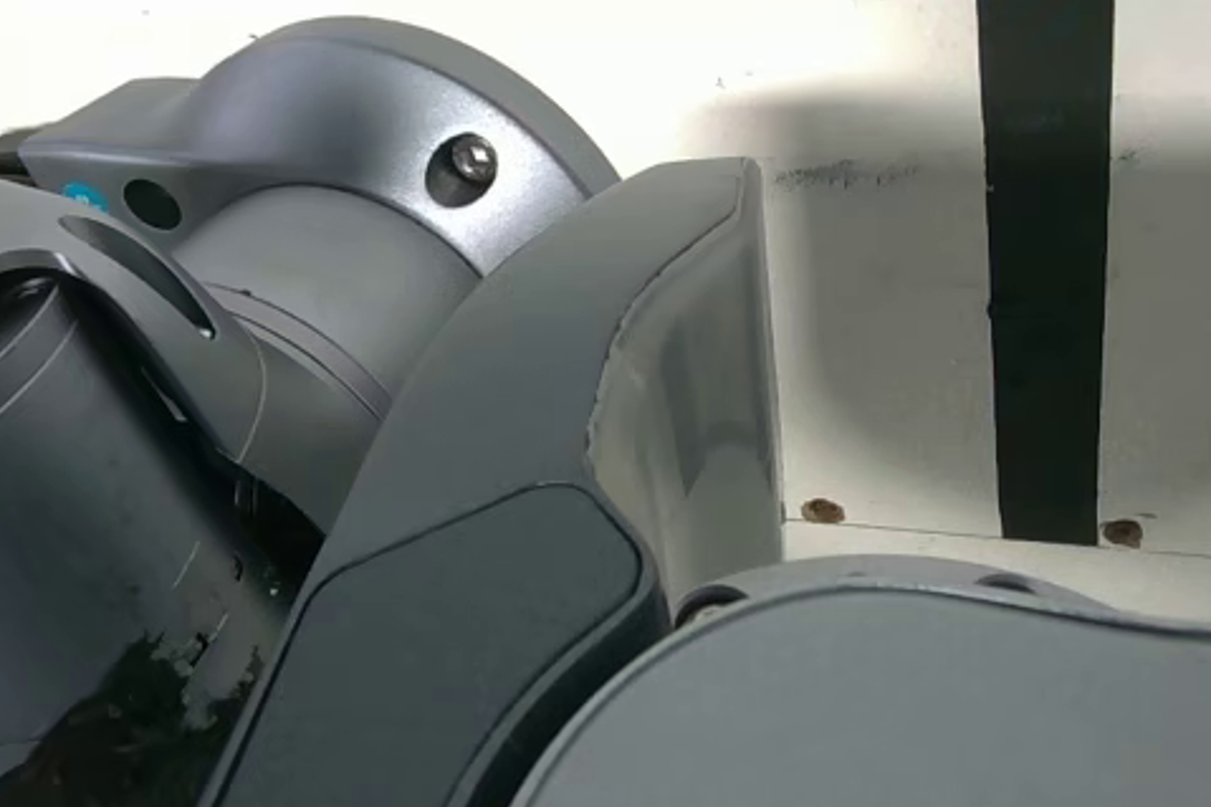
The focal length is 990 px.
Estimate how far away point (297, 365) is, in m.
0.143
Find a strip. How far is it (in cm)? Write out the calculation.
Location: (1052, 158)
Edge pixels: (987, 168), (1108, 170)
Size in pixels = √((1108 - 987)² + (170 - 168)²) = 121 px
Actual size ≈ 1.9 cm
Distance from the camera = focal length · actual size / size in pixels = 990 · 1.9 / 121 = 15.5 cm
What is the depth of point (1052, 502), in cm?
20.7
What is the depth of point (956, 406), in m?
0.199
